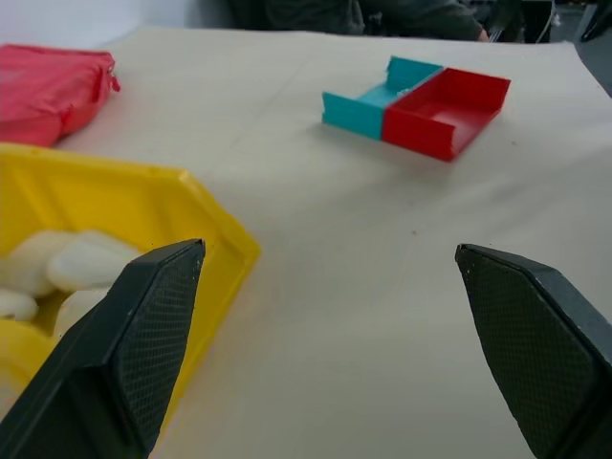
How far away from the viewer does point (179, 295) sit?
about 8.2 cm

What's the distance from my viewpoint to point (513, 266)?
about 7.8 cm

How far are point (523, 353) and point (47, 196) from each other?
about 28.2 cm

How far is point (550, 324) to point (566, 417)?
about 1.5 cm

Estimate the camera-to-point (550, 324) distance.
about 6.6 cm

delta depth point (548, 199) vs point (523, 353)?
about 22.8 cm

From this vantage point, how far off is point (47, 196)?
about 24.9 cm

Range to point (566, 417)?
about 6.1 cm

